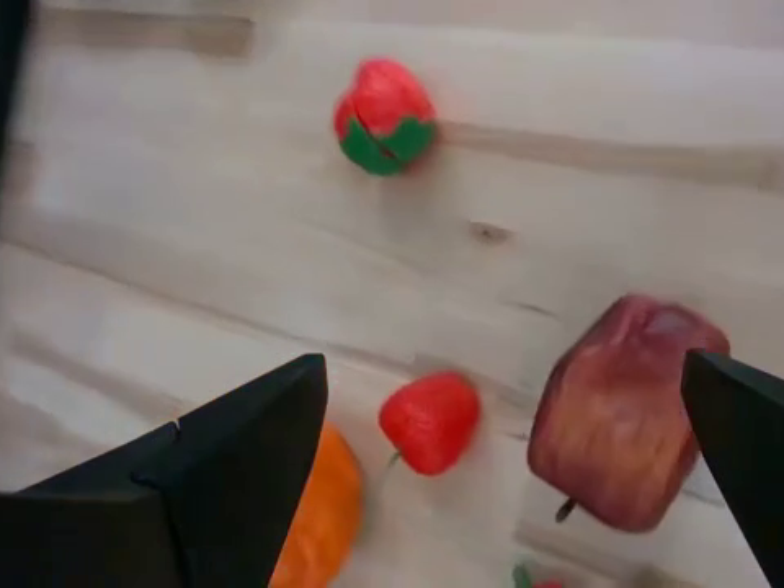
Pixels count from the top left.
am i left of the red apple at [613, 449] Yep
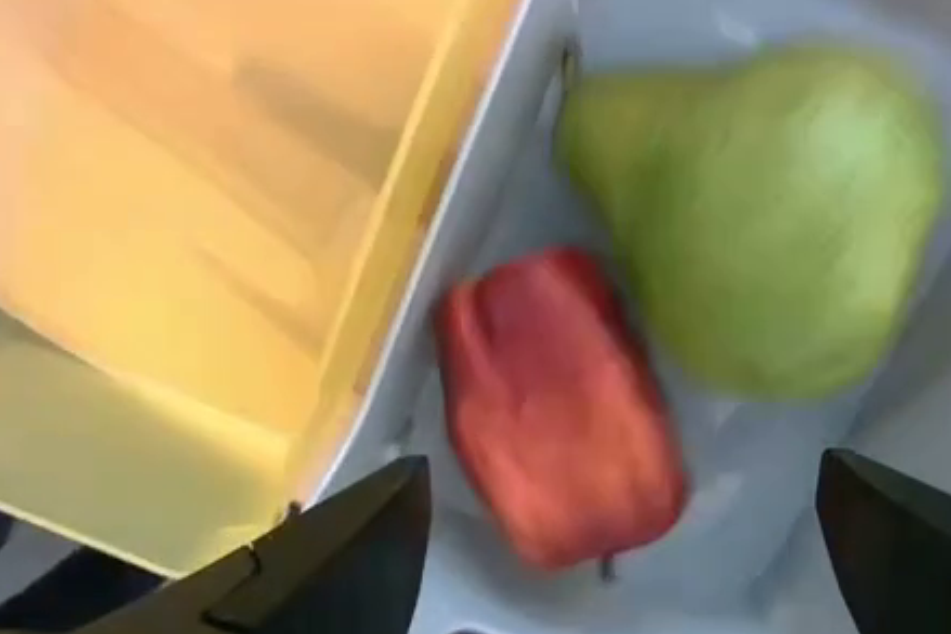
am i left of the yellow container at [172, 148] Nope
